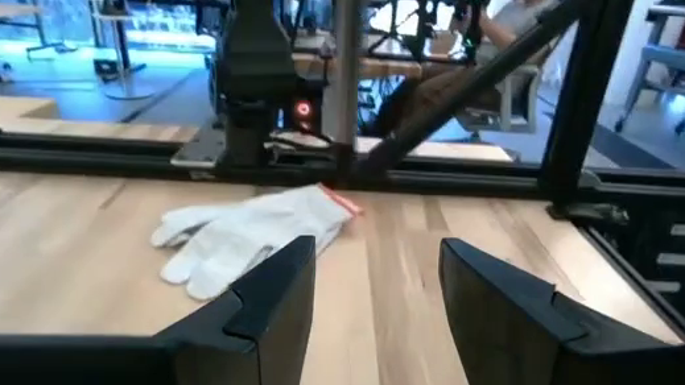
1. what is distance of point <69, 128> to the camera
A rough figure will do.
61cm
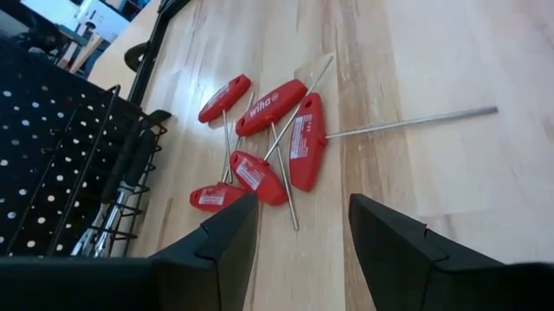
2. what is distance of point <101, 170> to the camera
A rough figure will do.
34cm
